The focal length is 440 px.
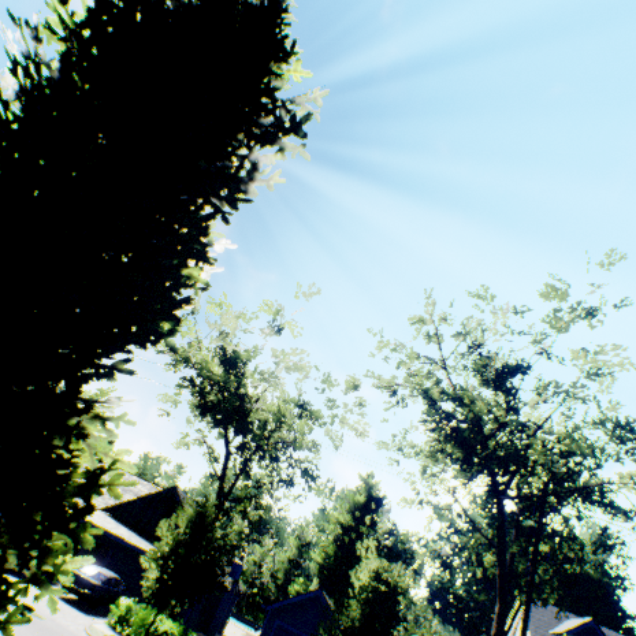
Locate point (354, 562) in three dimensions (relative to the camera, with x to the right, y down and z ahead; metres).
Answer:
(4.78, 32.18, 54.59)

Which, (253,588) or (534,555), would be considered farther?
(253,588)

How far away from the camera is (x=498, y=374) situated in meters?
20.7

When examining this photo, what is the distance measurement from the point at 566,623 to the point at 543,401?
883 inches

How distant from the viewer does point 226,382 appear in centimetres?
2257

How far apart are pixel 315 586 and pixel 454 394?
1757 inches

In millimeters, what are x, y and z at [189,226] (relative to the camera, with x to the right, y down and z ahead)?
(-1995, -1364, 6814)

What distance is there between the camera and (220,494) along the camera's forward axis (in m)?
22.2

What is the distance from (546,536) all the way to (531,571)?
447 inches

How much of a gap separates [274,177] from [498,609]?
905 inches

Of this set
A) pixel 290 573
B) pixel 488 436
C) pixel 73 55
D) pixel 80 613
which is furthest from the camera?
pixel 290 573

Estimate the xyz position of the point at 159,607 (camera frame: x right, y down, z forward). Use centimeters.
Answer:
(-637, 1172, 1628)

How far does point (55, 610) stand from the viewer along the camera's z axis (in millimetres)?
5524

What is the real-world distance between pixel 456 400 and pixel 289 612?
1726cm

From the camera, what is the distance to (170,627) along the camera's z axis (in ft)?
58.8

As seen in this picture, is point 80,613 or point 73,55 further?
point 80,613

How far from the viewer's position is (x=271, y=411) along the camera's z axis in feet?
70.4

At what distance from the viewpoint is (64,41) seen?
6.63 m

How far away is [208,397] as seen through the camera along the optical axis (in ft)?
74.3

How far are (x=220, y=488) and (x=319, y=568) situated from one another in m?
44.3

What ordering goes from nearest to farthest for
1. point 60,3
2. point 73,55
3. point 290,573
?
point 60,3 < point 73,55 < point 290,573

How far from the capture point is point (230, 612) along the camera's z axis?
34.5 m

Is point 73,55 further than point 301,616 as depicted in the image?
No
